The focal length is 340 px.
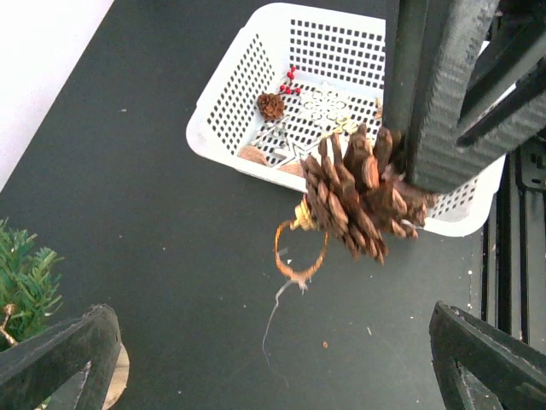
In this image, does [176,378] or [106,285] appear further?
[106,285]

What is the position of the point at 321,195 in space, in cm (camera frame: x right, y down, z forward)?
(1.4, -0.4, 9.7)

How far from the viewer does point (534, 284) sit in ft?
1.296

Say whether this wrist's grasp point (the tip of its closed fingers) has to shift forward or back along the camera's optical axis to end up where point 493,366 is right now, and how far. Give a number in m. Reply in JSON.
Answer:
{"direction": "back", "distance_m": 0.028}

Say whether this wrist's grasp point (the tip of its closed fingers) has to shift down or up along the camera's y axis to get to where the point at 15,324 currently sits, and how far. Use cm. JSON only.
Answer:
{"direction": "down", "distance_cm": 4.8}

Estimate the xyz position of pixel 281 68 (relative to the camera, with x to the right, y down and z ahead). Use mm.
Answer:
(12, -222, 535)

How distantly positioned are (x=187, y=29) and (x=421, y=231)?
54.4 cm

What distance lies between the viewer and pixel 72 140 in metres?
0.552

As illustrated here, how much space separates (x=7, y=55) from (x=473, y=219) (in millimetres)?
670

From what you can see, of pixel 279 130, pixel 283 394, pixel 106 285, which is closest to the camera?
pixel 283 394

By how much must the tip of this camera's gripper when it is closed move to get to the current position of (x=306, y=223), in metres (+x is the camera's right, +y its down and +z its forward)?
(0.010, -0.028, 0.019)

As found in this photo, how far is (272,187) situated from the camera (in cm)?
47.9

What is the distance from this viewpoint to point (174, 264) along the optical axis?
17.78 inches

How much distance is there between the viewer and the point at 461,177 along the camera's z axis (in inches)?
3.76

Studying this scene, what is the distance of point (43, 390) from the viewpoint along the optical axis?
6.5 centimetres

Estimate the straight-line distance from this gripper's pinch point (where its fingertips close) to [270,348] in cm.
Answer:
33.2

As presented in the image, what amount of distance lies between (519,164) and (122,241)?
55.7 cm

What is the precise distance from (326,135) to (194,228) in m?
0.231

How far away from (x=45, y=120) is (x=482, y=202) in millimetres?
669

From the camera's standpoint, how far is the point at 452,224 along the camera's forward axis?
1.075ft

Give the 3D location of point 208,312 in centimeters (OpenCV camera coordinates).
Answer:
(-8.3, 13.2, 42.3)

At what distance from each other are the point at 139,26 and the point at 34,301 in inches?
23.18

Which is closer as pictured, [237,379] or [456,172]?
[456,172]

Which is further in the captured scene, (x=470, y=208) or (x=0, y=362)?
(x=470, y=208)

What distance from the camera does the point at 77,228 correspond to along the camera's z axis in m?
0.488

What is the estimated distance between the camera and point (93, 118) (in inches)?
22.24

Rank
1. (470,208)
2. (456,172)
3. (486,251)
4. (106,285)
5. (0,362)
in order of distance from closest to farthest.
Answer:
(0,362)
(456,172)
(470,208)
(486,251)
(106,285)
